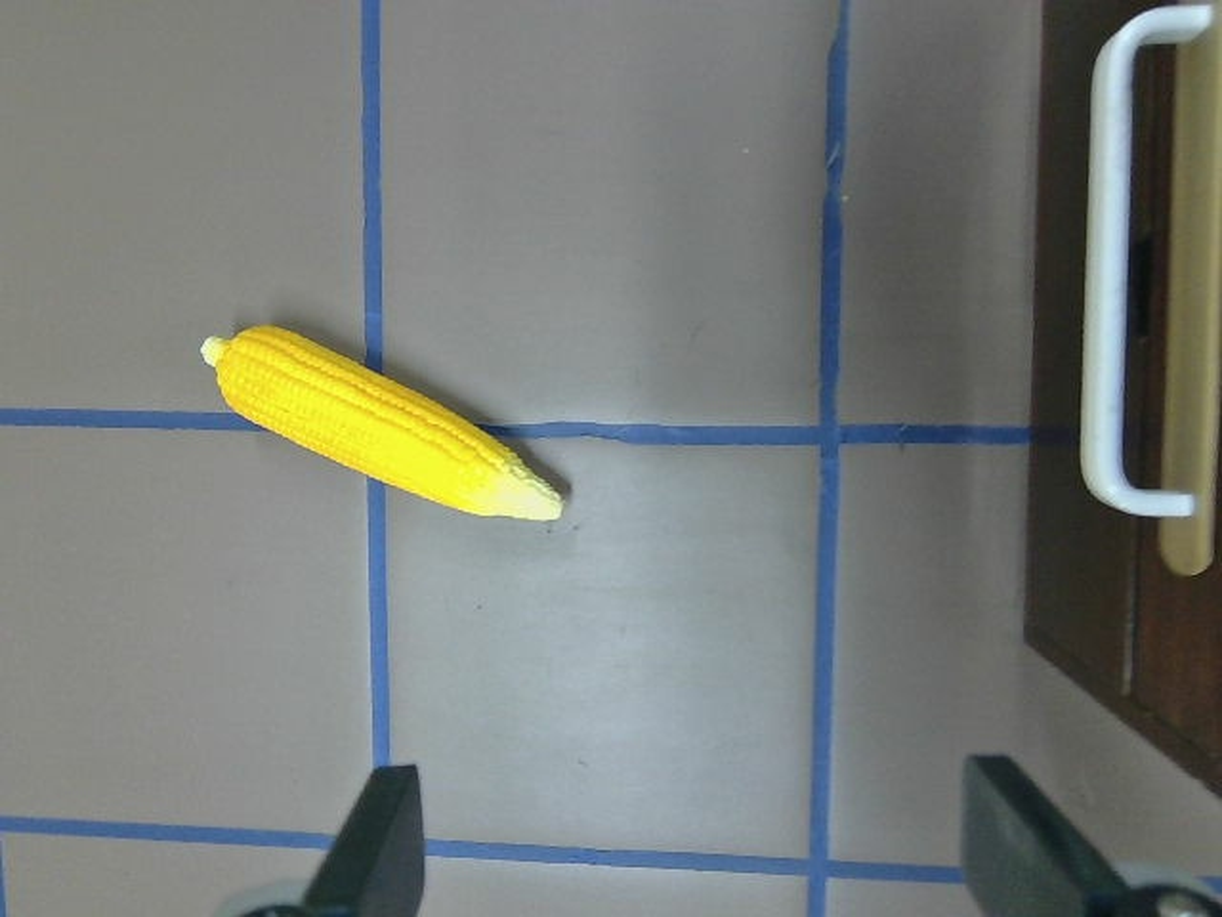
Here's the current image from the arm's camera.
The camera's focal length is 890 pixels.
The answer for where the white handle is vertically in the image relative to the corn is up.
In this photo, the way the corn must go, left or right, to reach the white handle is right.
